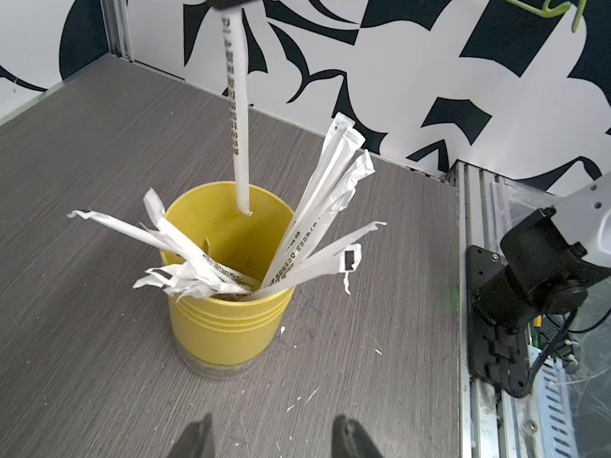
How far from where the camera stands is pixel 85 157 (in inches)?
18.94

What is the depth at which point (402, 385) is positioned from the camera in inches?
15.49

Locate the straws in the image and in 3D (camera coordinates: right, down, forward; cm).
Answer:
[321, 201], at (1.0, -1.8, 25.5)

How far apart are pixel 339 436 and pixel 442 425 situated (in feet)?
1.160

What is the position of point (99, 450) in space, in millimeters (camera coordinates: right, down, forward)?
(-179, 181, 273)

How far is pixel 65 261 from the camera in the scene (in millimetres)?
371

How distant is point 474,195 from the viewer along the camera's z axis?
25.62 inches

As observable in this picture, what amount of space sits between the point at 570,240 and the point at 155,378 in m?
0.426

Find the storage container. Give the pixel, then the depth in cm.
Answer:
[228,318], 23.9 cm

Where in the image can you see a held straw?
(237, 111)

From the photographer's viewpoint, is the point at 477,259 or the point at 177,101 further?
the point at 177,101

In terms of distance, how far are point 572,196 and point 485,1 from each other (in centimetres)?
32.4

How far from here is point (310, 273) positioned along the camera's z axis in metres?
0.211

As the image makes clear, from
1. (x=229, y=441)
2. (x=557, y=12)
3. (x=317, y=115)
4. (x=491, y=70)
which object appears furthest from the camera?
(x=317, y=115)

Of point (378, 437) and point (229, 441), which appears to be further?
point (378, 437)

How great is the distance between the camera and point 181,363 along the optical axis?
1.109 feet

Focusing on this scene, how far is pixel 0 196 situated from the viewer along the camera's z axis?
0.401 meters

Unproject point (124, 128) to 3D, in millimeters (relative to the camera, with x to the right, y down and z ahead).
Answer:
(-299, -155, 542)

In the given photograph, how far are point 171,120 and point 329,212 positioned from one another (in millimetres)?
452

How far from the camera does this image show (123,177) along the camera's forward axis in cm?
47.6
